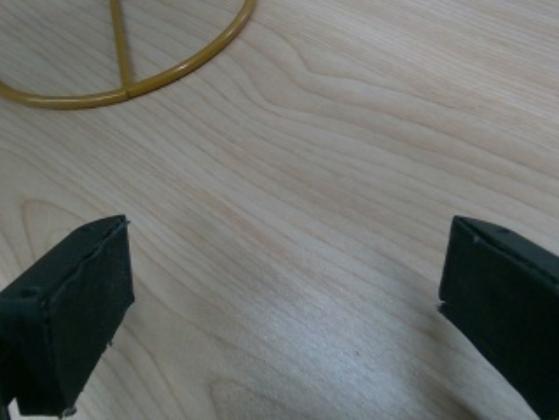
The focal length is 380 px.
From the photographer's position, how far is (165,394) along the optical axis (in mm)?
103

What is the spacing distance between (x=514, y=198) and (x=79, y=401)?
0.147 meters

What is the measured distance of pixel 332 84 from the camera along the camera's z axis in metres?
0.159

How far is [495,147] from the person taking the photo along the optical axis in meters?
0.140

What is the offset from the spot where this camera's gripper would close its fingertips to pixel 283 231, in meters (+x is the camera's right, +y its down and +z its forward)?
(0.001, 0.001, 0.014)

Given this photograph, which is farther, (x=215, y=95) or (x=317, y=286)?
(x=215, y=95)

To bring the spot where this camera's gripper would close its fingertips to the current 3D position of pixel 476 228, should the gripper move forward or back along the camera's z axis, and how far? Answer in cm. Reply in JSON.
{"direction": "back", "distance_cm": 2.9}

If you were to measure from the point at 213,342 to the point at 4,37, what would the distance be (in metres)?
0.198

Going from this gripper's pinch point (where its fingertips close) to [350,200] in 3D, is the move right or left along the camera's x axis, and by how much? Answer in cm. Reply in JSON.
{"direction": "right", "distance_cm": 2.3}

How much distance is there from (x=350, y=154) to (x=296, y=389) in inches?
3.20

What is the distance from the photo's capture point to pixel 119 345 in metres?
0.110

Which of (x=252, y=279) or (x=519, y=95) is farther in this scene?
(x=519, y=95)

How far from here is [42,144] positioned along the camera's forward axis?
15.1cm

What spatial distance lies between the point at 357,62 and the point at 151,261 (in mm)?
118

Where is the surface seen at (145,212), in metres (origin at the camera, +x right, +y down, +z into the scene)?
(-0.048, 0.001, 0.132)

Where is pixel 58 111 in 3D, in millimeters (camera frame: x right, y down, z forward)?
(-97, -44, 160)

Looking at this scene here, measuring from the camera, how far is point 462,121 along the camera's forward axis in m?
0.146

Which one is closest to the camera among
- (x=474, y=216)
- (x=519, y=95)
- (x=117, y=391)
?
(x=117, y=391)

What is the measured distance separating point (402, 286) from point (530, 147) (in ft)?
0.235

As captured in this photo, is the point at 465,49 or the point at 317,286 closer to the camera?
the point at 317,286

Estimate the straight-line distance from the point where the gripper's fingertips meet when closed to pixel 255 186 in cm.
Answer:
2.9

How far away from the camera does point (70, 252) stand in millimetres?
72

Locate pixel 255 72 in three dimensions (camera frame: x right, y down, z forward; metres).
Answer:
(-0.011, -0.060, 0.165)

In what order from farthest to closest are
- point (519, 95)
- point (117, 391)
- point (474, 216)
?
point (519, 95)
point (474, 216)
point (117, 391)

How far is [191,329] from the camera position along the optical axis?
112mm

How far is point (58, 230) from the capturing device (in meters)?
0.130
